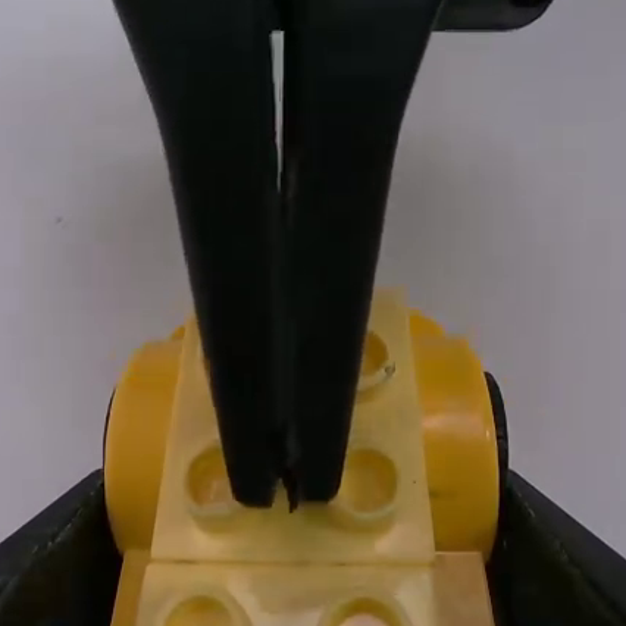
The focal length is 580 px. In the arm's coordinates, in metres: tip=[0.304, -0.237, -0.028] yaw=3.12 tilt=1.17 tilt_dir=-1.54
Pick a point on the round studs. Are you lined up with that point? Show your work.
Round studs: at (369, 481)
Going straight down, the gripper lands at: (296, 503)
Error right in the picture ≈ 0.012 m
Error up in the picture ≈ -0.008 m (measured parallel to the ground, though from here the point appears above the landing spot)
Picture right, in the arm's axes = (cos(yaw), sin(yaw)) = (cos(3.12), sin(3.12)) = (-1.000, 0.022)
Picture up, in the arm's axes = (-sin(yaw), cos(yaw)) = (-0.022, -1.000)
Move = error right · picture right + error up · picture up = 0.012 · (-1.000, 0.022) + (-0.008) · (-0.022, -1.000) = (-0.012, 0.008) m
Target = tip + move = (0.304, -0.237) + (-0.012, 0.008) = (0.292, -0.229) m
Distance to move = √((-0.012)² + 0.008²) = 0.014 m
Lined up (within 0.02 m)? 0.014 < 0.02, so yes
